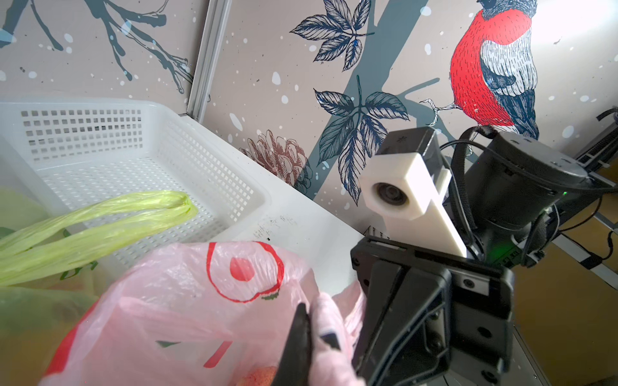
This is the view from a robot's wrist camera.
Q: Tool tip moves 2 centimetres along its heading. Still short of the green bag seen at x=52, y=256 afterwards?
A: Yes
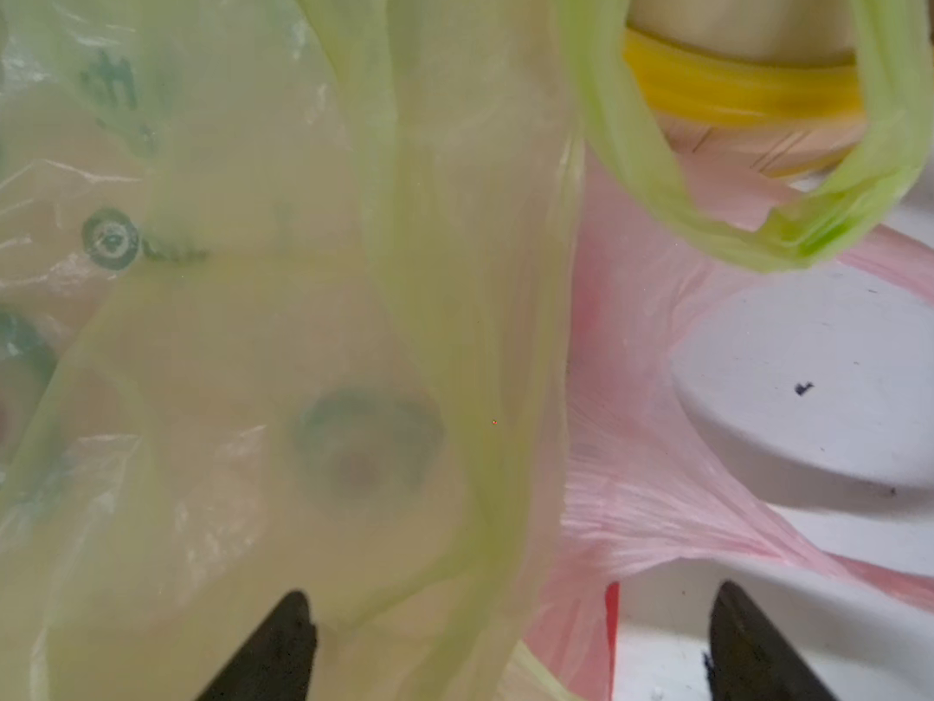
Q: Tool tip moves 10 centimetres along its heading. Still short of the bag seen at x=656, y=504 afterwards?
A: No
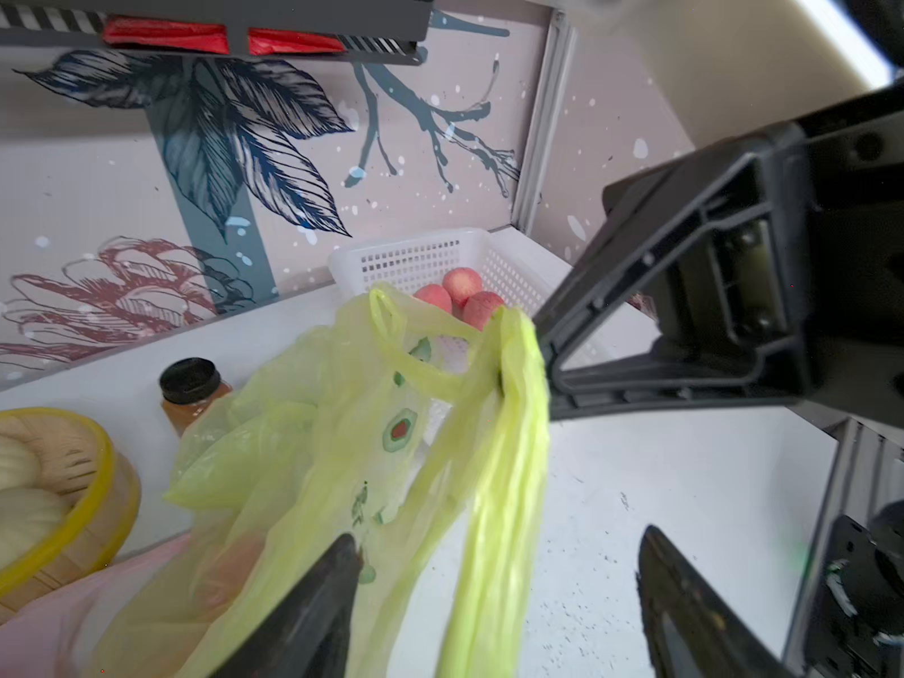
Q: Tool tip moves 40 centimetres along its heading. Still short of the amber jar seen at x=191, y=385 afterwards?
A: No
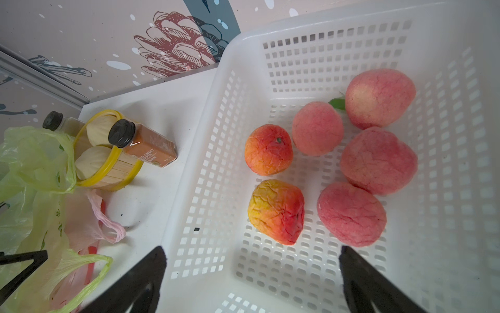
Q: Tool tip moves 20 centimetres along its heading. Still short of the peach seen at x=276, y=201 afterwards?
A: No
